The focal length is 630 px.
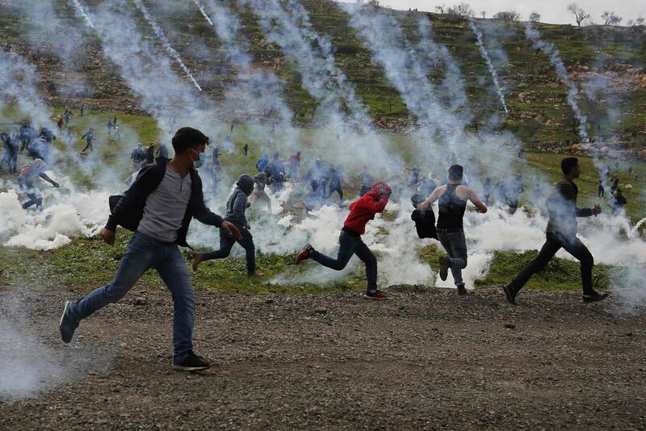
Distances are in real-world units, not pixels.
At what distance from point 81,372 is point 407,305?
488 cm

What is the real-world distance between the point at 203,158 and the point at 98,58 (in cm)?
4265

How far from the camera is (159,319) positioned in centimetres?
778

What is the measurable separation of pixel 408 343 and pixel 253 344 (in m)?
1.80

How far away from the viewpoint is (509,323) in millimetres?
8453

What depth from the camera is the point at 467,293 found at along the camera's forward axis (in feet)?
32.3

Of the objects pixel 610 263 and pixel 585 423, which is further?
pixel 610 263

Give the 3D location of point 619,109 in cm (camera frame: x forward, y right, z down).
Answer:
(4484, 2122, -756)

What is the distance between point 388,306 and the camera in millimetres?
8984

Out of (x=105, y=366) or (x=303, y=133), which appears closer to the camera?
(x=105, y=366)

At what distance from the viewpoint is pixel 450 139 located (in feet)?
127

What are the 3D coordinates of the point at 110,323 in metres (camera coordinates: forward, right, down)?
(7.36, -2.50, 1.26)

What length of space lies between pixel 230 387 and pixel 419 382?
5.74 ft

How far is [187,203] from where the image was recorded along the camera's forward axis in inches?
227

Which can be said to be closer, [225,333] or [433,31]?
[225,333]

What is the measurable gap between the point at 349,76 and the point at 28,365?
1918 inches

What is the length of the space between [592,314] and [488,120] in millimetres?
37347

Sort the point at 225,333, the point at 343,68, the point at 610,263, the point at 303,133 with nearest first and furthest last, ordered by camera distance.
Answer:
1. the point at 225,333
2. the point at 610,263
3. the point at 303,133
4. the point at 343,68

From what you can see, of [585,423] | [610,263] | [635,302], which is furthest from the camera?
[610,263]

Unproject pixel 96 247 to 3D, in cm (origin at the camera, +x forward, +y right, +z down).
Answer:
(1289, -466, 65)

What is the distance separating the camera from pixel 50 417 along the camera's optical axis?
456cm

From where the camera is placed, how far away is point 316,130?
128 feet

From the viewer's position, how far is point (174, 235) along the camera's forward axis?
5742mm
